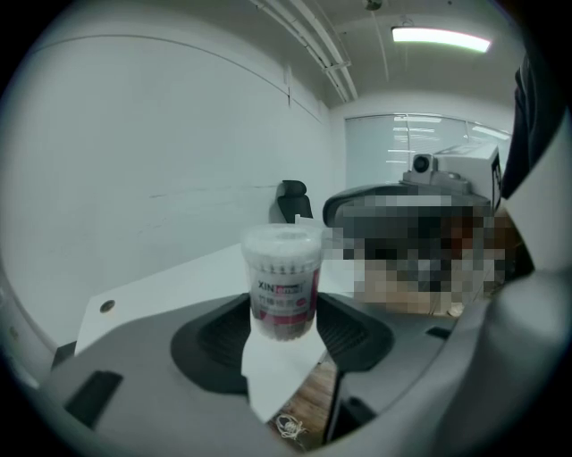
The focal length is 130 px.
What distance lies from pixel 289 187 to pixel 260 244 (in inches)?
48.34

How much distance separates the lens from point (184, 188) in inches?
25.19

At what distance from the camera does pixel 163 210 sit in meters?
0.565

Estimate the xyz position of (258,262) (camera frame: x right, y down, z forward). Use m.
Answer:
(-0.016, 0.021, 0.078)

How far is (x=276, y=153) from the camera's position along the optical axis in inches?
46.05

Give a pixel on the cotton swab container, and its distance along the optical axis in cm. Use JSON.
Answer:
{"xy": [282, 281], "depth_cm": 7.7}

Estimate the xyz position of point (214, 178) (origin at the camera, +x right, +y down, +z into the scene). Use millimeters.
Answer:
(-453, -315, 770)

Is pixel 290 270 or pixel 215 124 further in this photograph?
pixel 215 124

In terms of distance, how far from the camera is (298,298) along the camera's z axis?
3.20 inches

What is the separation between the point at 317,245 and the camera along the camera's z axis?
0.285ft

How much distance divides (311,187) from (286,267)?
1840 mm

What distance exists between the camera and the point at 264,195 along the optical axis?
114.0 cm

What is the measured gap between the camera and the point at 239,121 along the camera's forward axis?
818 millimetres

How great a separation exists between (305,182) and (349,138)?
1.474 meters

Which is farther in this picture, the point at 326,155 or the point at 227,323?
the point at 326,155

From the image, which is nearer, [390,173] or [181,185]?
[181,185]

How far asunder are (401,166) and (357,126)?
1.044 m

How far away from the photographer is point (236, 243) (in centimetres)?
97.7
